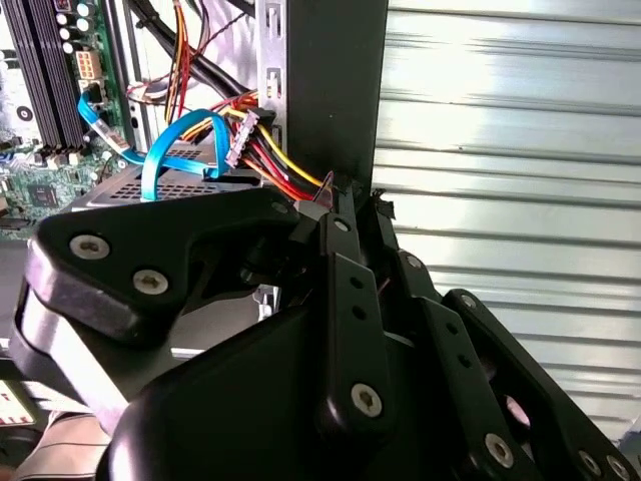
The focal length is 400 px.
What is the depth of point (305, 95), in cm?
15.6
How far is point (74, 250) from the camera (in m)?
0.069
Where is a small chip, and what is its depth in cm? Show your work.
Location: (43, 195)
Opposite edges: (30, 196), (56, 196)
Span in the image = 56 - 30 = 26 px
Physical span ≈ 2.4 cm
Depth = focal length * physical span / span in the image = 400 * 2.4 / 26 = 36.9 cm
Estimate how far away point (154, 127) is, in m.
0.333
